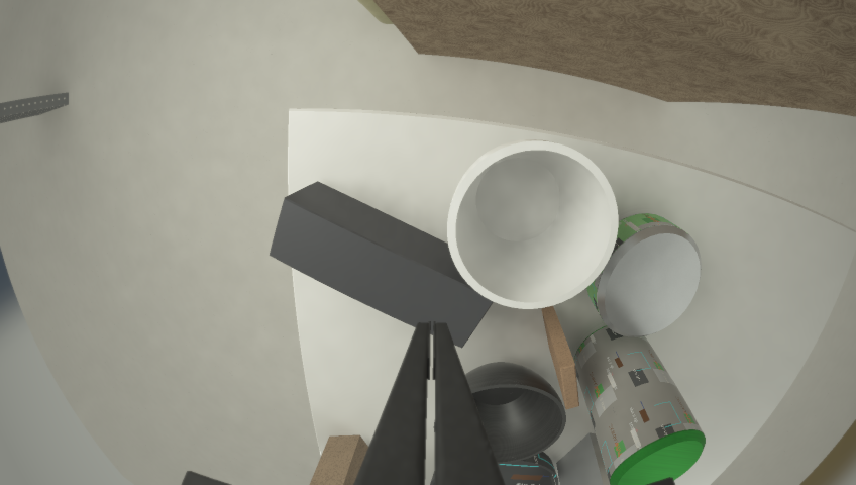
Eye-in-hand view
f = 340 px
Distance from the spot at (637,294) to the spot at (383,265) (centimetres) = 16.4
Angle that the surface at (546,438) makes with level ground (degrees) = 81
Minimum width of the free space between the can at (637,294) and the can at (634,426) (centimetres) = 0.5
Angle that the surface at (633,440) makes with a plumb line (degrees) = 0
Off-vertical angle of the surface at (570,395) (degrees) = 88
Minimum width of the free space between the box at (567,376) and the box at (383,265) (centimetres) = 5.2
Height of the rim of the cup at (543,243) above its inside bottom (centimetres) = 6.1
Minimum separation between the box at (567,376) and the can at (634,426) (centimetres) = 1.5
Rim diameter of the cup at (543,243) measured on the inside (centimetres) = 7.8
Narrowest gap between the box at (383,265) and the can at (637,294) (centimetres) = 6.9
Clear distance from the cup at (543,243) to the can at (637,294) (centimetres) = 2.3
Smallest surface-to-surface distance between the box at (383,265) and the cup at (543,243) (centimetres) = 0.6
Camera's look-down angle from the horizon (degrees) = 68
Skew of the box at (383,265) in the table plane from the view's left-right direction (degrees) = 25
